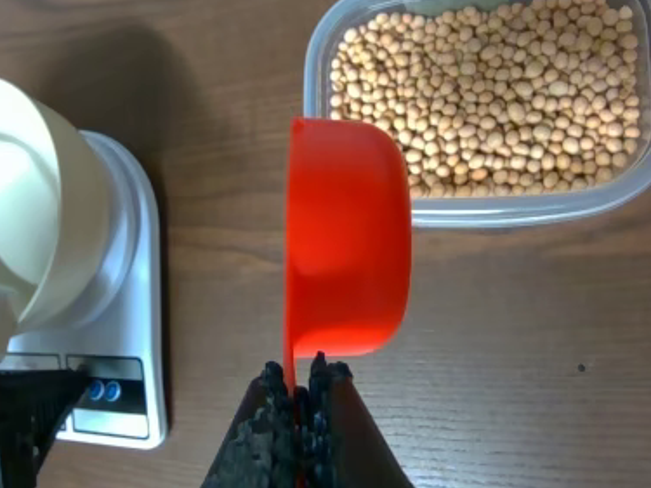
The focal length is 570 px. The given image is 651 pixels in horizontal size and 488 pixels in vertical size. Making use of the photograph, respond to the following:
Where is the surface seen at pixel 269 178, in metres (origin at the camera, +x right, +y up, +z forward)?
(-0.037, 0.043, 0.365)

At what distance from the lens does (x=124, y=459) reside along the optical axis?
39.5 cm

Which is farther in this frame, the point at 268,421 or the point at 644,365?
the point at 644,365

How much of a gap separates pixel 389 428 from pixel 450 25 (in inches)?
8.74

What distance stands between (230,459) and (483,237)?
0.268 metres

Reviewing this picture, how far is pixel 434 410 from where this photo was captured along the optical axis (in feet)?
1.067

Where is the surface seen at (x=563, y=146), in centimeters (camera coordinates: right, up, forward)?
(10.6, 4.4, 25.8)

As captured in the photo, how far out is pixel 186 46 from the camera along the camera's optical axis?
391 mm

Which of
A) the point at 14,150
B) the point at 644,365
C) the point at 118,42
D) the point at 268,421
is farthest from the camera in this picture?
the point at 118,42

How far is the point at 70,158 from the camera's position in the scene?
30.8 cm

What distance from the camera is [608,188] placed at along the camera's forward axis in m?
0.236

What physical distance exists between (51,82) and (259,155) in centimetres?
20.4

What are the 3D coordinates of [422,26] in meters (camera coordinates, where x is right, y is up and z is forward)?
(0.048, 0.109, 0.280)

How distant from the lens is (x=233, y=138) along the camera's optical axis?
375 millimetres

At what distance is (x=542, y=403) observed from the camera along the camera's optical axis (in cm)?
30.7

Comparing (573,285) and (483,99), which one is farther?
(573,285)

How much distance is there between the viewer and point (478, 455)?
317 millimetres

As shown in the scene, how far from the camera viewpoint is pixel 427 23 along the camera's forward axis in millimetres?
280

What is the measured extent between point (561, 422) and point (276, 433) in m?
0.269

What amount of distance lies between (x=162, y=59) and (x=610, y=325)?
33.2 cm

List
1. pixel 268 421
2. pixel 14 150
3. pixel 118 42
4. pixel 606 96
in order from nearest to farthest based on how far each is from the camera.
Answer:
pixel 268 421 < pixel 606 96 < pixel 14 150 < pixel 118 42

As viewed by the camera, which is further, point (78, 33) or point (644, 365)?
point (78, 33)

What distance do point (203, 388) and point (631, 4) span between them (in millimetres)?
319
